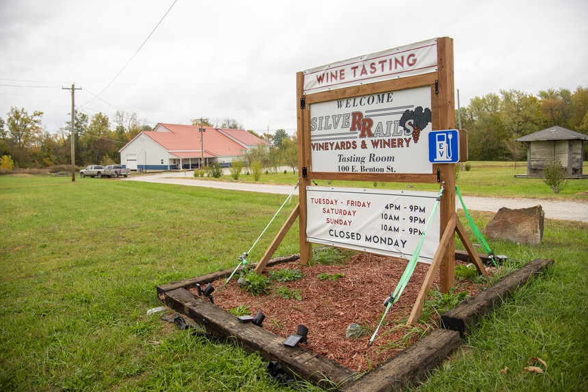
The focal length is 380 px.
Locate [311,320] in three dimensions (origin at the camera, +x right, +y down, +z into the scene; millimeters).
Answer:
(155, 1123, 3442)

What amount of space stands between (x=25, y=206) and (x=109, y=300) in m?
13.2

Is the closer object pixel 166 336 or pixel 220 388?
pixel 220 388

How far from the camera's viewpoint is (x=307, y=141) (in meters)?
4.95

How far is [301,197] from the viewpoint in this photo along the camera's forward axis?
198 inches

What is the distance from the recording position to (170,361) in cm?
288

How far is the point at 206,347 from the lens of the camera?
3041 mm

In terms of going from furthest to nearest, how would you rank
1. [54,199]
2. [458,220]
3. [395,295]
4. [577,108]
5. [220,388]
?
[577,108] → [54,199] → [458,220] → [395,295] → [220,388]

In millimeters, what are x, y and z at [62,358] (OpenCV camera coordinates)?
(-1816, 1272, 2971)

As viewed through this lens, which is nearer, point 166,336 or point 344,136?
point 166,336

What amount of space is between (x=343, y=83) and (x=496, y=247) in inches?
133

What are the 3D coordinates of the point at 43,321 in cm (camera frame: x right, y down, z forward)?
(-243, 122, 368)

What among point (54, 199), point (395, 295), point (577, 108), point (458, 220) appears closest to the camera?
point (395, 295)

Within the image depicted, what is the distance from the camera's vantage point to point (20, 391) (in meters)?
2.58

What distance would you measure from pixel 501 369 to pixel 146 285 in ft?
12.2

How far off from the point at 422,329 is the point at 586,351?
1031mm

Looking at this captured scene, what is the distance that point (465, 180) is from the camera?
72.4 ft

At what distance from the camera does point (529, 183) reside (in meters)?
18.5

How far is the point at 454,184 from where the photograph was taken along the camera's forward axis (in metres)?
3.69

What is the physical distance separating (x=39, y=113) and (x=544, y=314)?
73.8 metres

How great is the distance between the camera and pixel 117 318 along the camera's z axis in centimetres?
373

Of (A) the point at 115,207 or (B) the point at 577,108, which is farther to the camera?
(B) the point at 577,108

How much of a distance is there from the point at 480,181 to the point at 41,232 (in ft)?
65.7
